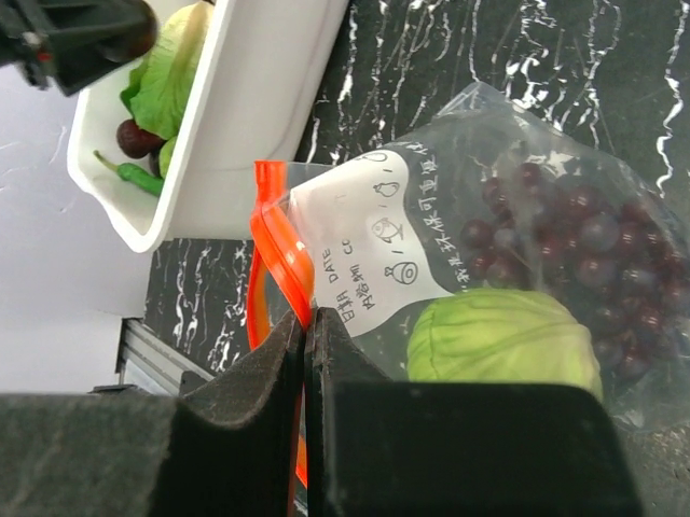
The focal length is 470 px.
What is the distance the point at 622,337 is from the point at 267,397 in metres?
0.254

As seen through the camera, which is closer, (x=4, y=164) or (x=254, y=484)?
(x=254, y=484)

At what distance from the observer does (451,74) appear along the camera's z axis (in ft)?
1.267

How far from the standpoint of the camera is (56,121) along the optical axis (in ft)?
2.155

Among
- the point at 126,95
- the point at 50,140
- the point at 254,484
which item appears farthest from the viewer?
the point at 50,140

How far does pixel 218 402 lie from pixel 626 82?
32.6 cm

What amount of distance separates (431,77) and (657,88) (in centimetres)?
17.0

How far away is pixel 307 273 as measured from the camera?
0.409ft

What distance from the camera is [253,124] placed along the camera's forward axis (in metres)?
0.440

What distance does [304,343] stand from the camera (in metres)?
0.128

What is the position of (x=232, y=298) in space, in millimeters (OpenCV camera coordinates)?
(-140, 50, 576)

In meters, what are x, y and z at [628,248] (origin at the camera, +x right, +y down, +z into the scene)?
(0.162, -0.006, 0.270)

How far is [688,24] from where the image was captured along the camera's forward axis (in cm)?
27.8

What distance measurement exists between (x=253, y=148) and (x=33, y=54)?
189 millimetres

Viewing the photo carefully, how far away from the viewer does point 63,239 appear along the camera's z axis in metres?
0.691

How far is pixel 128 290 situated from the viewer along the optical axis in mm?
777

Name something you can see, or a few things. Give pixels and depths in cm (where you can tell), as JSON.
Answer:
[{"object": "zip-top bag", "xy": [383, 248]}, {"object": "white bin", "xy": [252, 98], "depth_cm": 42.5}, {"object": "green cabbage", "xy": [502, 339]}, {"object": "orange-red zipper", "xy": [273, 254], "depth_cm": 12.7}, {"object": "black marbled table", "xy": [544, 43], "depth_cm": 33.5}]

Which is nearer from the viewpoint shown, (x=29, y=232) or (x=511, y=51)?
(x=511, y=51)
